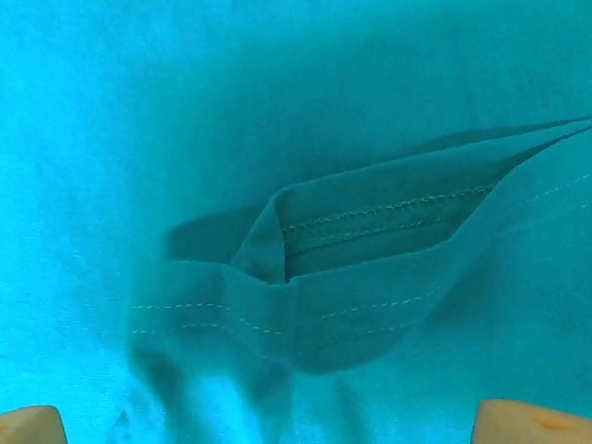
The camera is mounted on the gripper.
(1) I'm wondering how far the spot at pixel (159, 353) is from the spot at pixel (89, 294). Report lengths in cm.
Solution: 2.8 centimetres.
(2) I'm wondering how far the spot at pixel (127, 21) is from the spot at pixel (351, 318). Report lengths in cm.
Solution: 10.5 centimetres.
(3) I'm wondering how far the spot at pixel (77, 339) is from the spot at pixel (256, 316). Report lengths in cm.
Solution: 5.5 centimetres.
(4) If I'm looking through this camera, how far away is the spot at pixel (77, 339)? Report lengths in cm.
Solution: 14.3 centimetres.
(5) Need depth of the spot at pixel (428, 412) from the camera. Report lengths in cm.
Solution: 13.4 centimetres.
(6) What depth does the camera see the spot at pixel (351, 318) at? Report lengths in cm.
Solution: 13.5 centimetres.
